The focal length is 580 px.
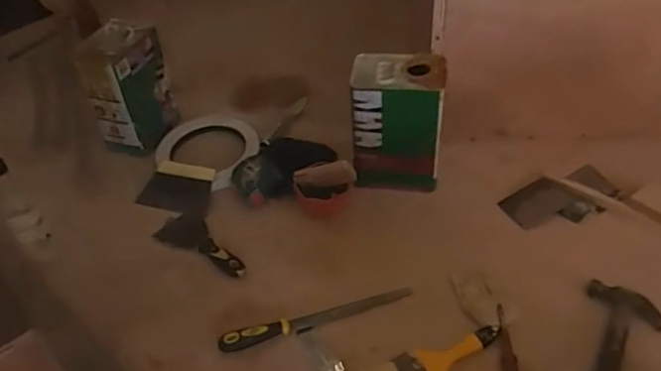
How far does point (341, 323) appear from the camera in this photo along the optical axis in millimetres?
881

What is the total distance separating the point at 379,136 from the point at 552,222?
332mm

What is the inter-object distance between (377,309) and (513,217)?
307 mm

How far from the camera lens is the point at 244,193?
1.093 meters

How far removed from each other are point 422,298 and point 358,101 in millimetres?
336

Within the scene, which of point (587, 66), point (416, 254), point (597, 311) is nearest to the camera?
point (597, 311)

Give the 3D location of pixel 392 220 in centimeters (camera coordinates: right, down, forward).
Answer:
(10.9, 6.2, 101.3)

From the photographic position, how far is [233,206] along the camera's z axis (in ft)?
3.577

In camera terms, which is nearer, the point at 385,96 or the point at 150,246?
the point at 385,96

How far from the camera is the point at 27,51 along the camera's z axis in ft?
5.030

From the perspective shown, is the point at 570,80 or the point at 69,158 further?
the point at 69,158

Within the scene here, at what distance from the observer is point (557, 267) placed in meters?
0.906

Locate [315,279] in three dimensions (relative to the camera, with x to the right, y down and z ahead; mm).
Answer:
(-25, 153, 943)

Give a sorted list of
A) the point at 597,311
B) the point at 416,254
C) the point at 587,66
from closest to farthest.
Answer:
the point at 597,311 < the point at 416,254 < the point at 587,66

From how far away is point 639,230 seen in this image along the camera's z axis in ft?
3.166

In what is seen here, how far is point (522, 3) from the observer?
3.236 feet

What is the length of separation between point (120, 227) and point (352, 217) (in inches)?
17.24

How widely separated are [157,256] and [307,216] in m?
0.280

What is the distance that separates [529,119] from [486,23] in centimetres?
22.8

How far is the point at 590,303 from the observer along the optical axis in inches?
34.05

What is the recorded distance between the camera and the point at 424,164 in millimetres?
1031

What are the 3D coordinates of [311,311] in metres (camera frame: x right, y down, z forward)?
(-0.030, 0.197, 0.901)

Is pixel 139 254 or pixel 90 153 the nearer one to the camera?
pixel 139 254
